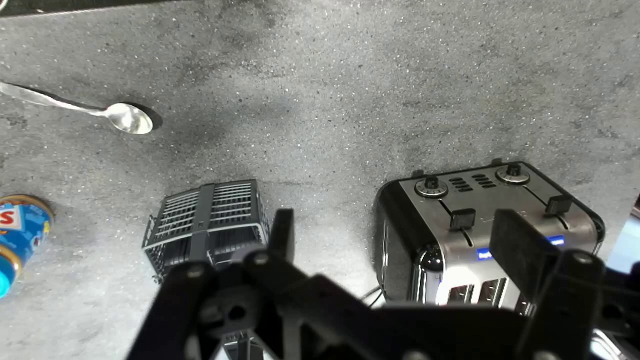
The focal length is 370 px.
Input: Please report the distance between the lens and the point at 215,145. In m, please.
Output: 0.525 m.
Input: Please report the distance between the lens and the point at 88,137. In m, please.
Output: 0.486 m.
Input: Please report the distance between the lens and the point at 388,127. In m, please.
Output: 0.561 m.
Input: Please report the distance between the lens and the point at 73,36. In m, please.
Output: 0.424 m.
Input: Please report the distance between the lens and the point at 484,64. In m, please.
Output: 0.537 m.
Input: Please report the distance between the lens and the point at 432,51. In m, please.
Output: 0.511 m.
